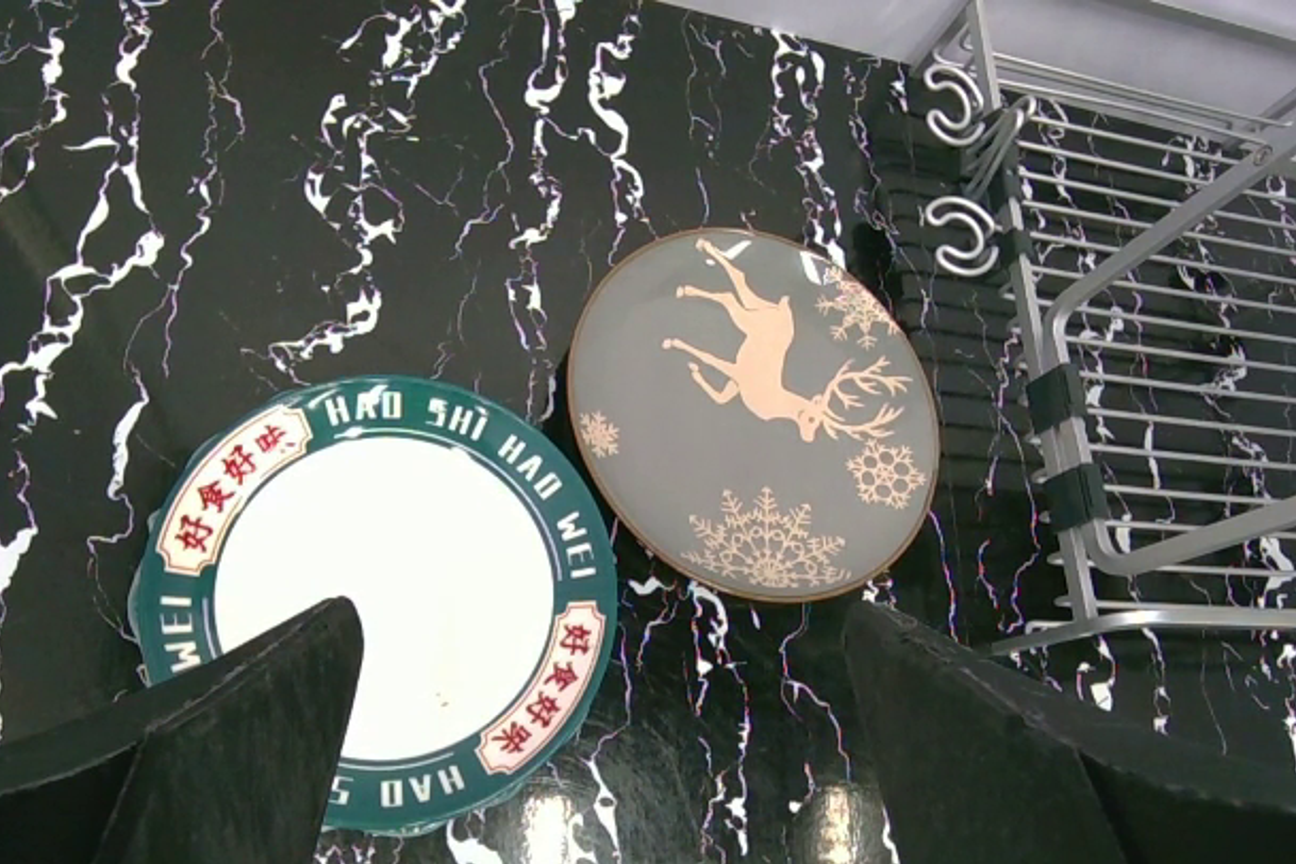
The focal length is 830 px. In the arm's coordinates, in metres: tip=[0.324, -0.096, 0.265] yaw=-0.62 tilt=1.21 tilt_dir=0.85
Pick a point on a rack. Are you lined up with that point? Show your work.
Rack: at (1143, 243)
Spot straight below the gripper: (468, 730)
Gap right in the picture: about 0.289 m
Gap up in the picture: about 0.226 m
Picture right, in the arm's axes = (cos(yaw), sin(yaw)) = (cos(-0.62), sin(-0.62)) = (0.814, -0.581)
Picture up, in the arm's axes = (-sin(yaw), cos(yaw)) = (0.581, 0.814)
Move = gap right * picture right + gap up * picture up = 0.289 * (0.814, -0.581) + 0.226 * (0.581, 0.814) = (0.367, 0.016) m
Target = tip + move = (0.324, -0.096) + (0.367, 0.016) = (0.691, -0.080) m
Distance to move = sqrt(0.367^2 + 0.016^2) = 0.367 m
Lined up (within 0.02 m)? 0.367 >= 0.02, so no
